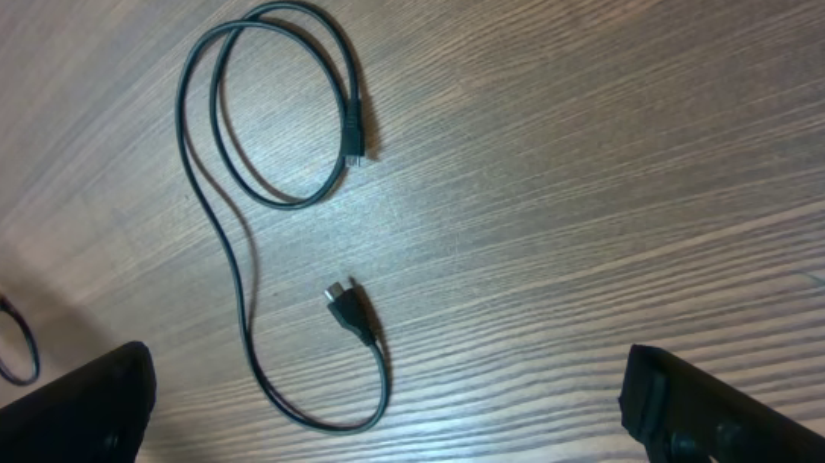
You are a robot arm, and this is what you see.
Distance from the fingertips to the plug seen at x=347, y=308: 27.1cm.
